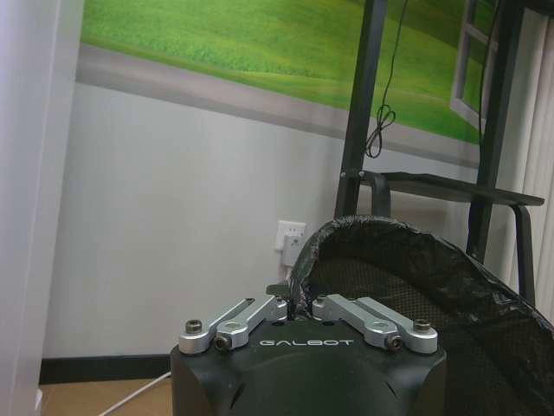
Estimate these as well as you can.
Operator: What depth does the camera see the lined trash bin at (407, 299) at? A rough figure will do. Reply in plain English.
Robot: It's about 12 inches away.
Operator: camera to the surface at (61, 24) distance pls
A rough figure will do. Reply in plain English.
Robot: Around 17 inches.
Operator: Determine whether the surface at (430, 26) is positioned at a distance of less than 100 inches from the camera.
Robot: yes
Operator: Find which of the surface at (226, 345) and the surface at (383, 87) lies farther from the camera. Reply in plain English.
Robot: My answer is the surface at (383, 87).
Operator: Tell me the distance between the surface at (61, 24) and the lined trash bin at (407, 299). A rough figure will do. Reply in plain English.
Robot: It comes to 20 inches.
Operator: What's the z-distance of the surface at (376, 55) from the camera? A rough figure will do. Reply in plain English.
Robot: It's roughly 33 inches from the lens.
